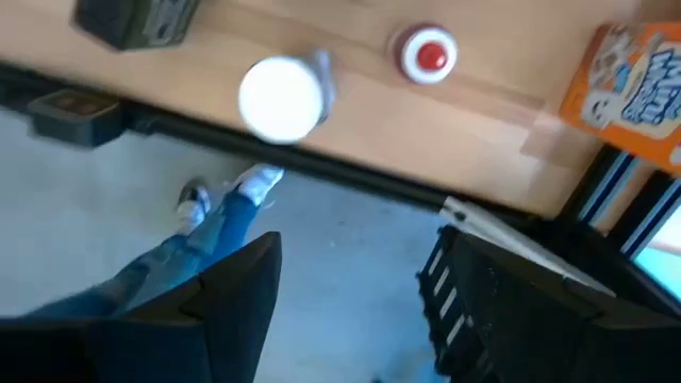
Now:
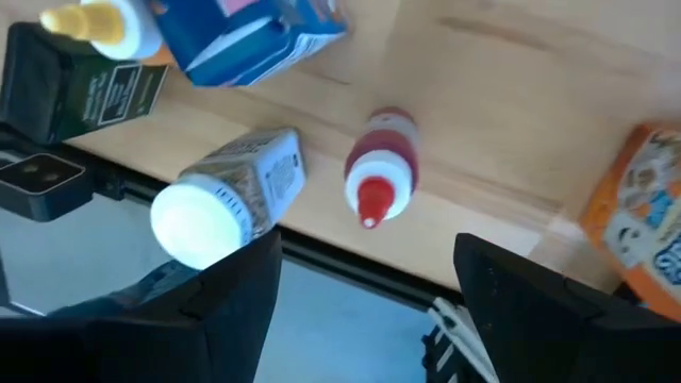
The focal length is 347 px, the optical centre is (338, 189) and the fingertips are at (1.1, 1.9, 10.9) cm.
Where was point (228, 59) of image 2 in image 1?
out of view
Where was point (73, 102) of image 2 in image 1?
[143, 10]
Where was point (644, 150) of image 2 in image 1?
[606, 42]
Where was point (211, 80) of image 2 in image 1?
out of view
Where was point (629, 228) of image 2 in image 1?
[600, 100]
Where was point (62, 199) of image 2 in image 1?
[102, 129]
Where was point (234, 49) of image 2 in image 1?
out of view
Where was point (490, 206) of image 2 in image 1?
[486, 108]
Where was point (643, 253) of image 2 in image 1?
[613, 113]
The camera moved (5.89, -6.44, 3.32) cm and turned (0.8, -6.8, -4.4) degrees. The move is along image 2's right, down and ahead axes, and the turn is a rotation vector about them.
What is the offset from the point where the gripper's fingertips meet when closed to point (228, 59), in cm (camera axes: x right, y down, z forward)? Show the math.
Match in image 1: out of view, so can't triangulate
Depth by eye ≈ 10.6 cm
Right of the camera = (x − centre x) × depth ÷ focal length = (228 − 338) × 10.6 ÷ 347 = -3.4 cm
Down from the camera = (y − centre y) × depth ÷ focal length = (59 − 189) × 10.6 ÷ 347 = -4.0 cm
Offset = (right, down, depth) − fingertips = (-3.4, -4.0, 10.6) − (1.1, 1.9, 10.9) = (-4.5, -5.9, -0.3) cm
Between the fingers? no
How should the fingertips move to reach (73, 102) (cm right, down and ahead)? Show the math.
Match in image 1: (143, 10)
Lens distortion: small
Corrected for the turn = (143, 10) rotated by (-0.8, 6.8, 4.4) degrees = (208, 14)
Disparity in x = 208 − 73 = 135 px
Pixels from centre = 208 − 338 = -130 px
Depth = (focal length × move right − pixels from centre × move ahead) ÷ disparity = (347 × 5.89 − (-130) × 3.32) ÷ 135 = (2043.83 − (-431.6)) ÷ 135 = 2475.43 ÷ 135 = 18.3 cm
Right of the camera ≈ -14.2 cm
Down from the camera ≈ -4.6 cm
Offset = (right, down, depth) − fingertips = (-14.2, -4.6, 18.3) − (1.1, 1.9, 10.9) = (-15.3, -6.5, 7.4) cm
Between the fingers? no
